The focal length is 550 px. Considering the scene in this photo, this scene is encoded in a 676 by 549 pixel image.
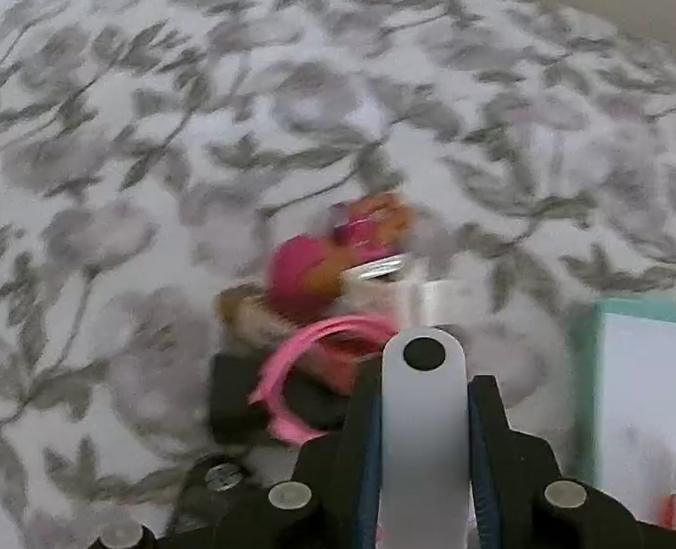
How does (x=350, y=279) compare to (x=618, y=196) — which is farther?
(x=618, y=196)

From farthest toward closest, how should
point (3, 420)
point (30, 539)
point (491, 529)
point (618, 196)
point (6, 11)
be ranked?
point (6, 11), point (618, 196), point (3, 420), point (30, 539), point (491, 529)

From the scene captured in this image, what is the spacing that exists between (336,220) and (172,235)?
9.1 centimetres

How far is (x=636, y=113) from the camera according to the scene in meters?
0.355

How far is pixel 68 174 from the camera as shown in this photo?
0.984ft

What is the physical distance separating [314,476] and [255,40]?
0.345m

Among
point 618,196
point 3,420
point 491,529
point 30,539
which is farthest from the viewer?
point 618,196

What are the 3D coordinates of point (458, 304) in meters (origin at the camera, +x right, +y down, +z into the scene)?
(0.061, 0.016, 0.275)

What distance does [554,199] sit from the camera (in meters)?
0.310

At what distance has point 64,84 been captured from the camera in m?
0.339

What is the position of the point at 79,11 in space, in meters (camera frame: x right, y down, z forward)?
(-0.223, -0.211, 0.380)

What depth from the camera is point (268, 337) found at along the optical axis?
0.780 feet

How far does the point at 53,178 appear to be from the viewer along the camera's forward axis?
29.7 cm

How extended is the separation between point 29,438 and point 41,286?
82 mm

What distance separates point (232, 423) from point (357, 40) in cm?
28.4

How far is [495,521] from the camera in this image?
75mm

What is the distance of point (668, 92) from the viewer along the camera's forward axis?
1.217 feet

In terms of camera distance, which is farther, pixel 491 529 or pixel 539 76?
pixel 539 76

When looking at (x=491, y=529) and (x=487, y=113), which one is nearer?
(x=491, y=529)

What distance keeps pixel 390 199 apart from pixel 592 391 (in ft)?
0.458

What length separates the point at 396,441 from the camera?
0.110 m

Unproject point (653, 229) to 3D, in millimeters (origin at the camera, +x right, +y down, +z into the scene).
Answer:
(199, -28, 305)

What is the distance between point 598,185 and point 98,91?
34.1 centimetres
